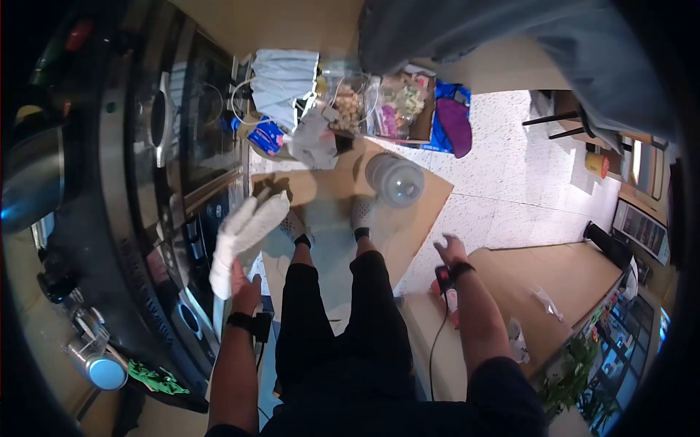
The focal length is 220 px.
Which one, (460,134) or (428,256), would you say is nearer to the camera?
(460,134)

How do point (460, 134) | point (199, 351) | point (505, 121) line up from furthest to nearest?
point (505, 121) > point (460, 134) > point (199, 351)

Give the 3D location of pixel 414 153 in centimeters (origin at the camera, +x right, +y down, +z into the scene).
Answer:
(35.7, -31.0, 107.3)

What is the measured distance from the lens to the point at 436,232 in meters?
1.23

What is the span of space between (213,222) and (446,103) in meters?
1.06

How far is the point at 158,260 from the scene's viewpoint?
495mm

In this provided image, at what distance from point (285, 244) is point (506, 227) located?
1.48m

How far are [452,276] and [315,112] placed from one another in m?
0.68

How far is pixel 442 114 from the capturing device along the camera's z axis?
726 mm

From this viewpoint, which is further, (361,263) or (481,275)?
(481,275)

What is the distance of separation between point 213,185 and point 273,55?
0.45 meters

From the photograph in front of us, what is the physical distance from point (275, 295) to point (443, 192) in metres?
1.15

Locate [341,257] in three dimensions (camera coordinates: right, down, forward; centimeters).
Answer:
(-1.1, 23.5, 122.1)

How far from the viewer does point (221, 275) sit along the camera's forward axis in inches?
20.78

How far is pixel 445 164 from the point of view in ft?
3.61

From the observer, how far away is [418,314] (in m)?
1.23

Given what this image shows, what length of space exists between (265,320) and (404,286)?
1.10 meters

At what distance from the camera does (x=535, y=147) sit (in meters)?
1.07

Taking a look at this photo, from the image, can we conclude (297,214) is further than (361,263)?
Yes

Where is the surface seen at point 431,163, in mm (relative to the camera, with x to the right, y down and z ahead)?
(457, -269, 1092)

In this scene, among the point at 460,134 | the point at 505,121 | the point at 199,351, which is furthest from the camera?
the point at 505,121

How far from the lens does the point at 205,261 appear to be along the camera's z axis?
0.72 metres

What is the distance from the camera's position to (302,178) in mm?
1058
